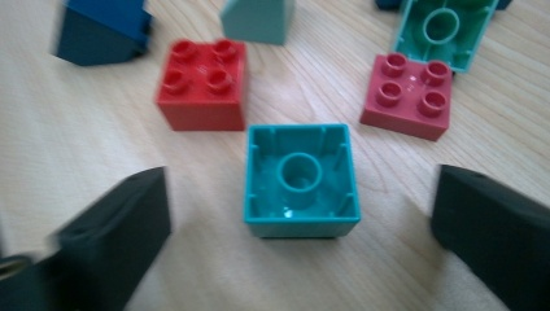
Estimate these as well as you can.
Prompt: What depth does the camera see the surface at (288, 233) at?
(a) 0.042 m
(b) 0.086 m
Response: b

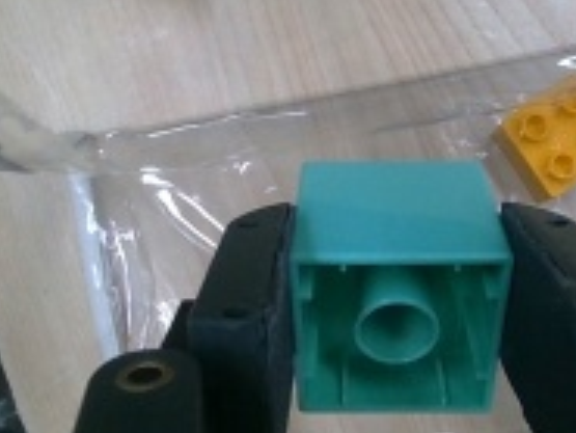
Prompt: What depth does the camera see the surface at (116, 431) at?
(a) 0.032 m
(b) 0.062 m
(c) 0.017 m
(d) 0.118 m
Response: b

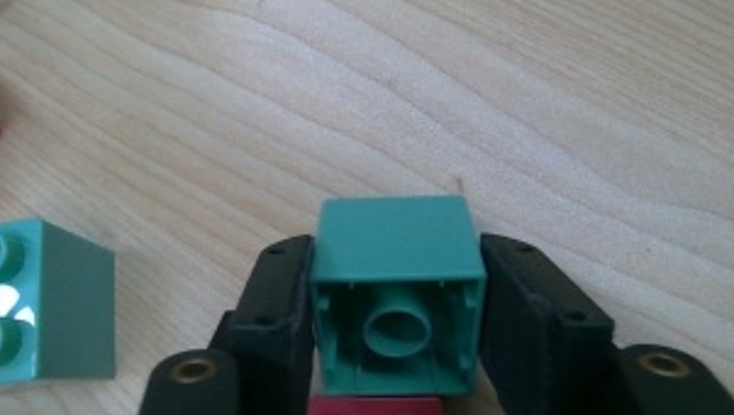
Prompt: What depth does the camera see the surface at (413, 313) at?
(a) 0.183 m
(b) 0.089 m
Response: b

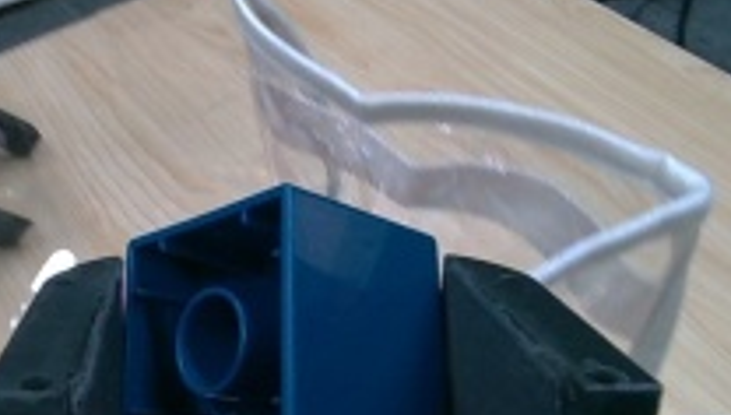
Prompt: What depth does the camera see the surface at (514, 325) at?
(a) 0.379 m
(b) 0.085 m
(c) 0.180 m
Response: b

